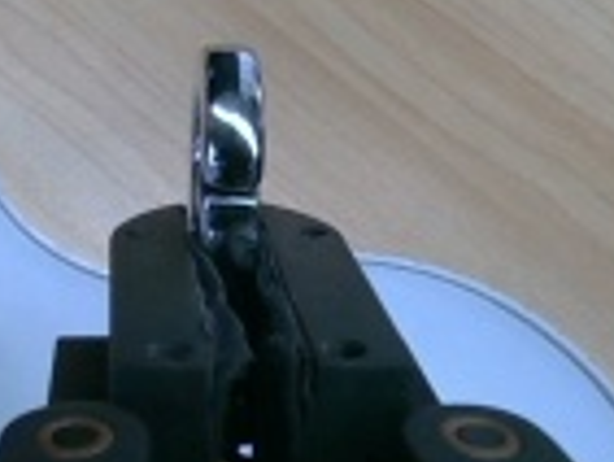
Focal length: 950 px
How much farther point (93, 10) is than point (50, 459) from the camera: 19.0 centimeters.
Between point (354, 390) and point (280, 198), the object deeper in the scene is point (280, 198).
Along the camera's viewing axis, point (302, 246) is 10.5 centimeters out.
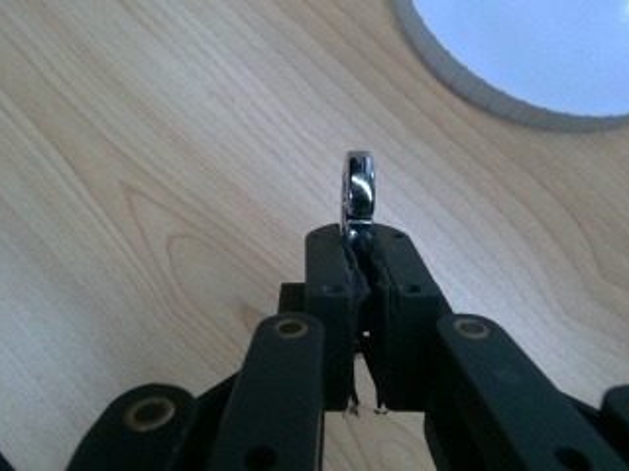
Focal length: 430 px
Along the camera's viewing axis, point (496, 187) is 19.3 centimeters out.
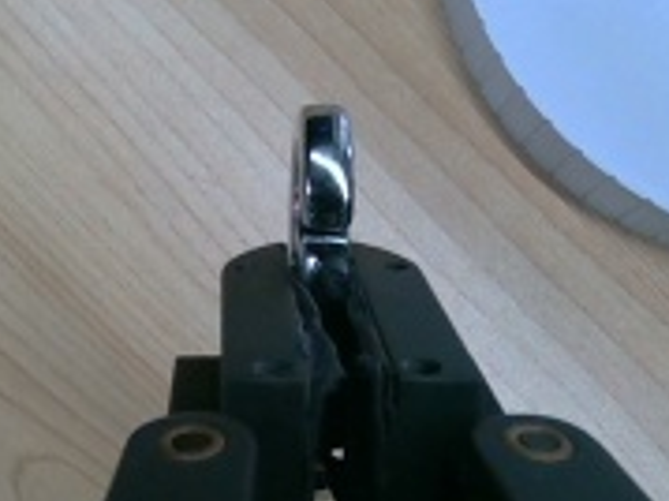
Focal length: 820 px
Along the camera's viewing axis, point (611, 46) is 21.1 centimeters out.
